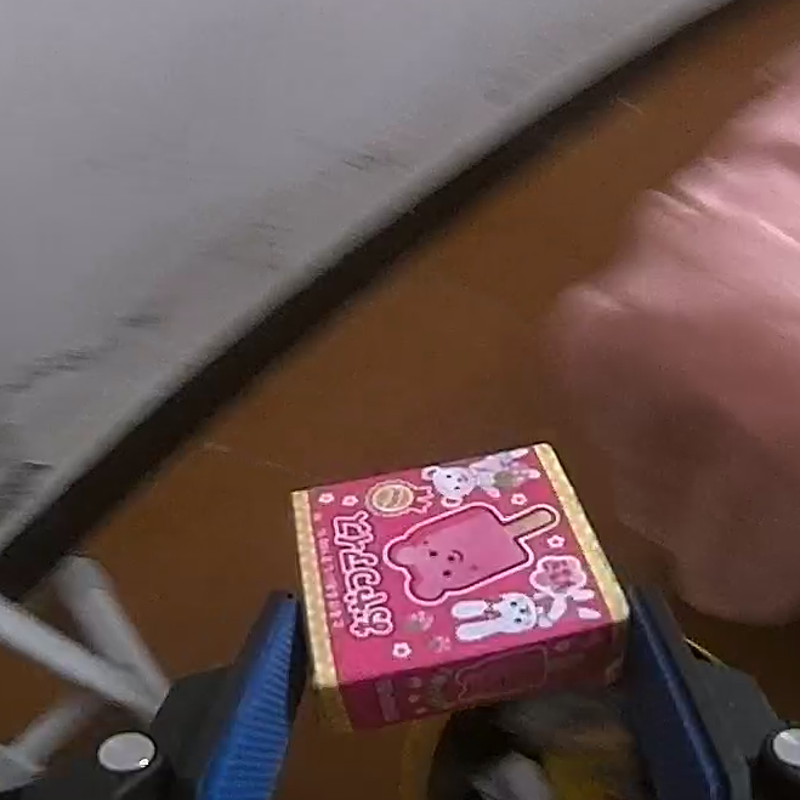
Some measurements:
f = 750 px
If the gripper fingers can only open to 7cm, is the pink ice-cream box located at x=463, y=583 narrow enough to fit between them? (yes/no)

Yes.

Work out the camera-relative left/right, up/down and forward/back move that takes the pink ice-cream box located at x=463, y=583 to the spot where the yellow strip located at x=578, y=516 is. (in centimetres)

1.9 right, 0.9 up, 0.9 forward

